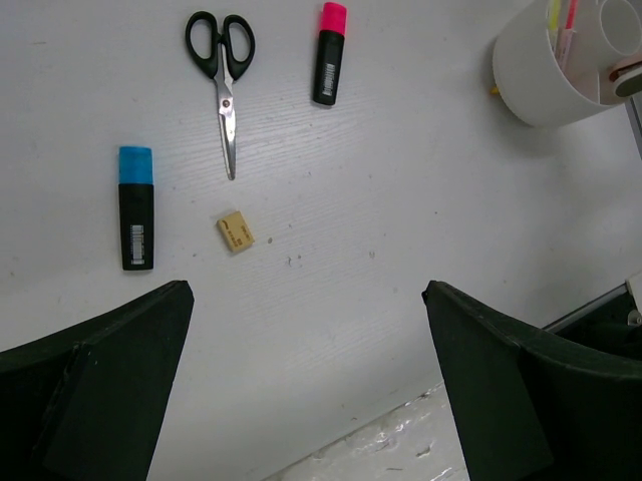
| the blue-capped marker at (134,159) measured length | 4.1 inches |
| larger camera distance the pink-capped black marker at (326,85) or the blue-capped marker at (134,159) | The pink-capped black marker |
| lens-to-scissors at (233,69) distance | 14.5 inches |
| distance from the blue-capped marker at (134,159) to the scissors at (233,69) | 5.0 inches |
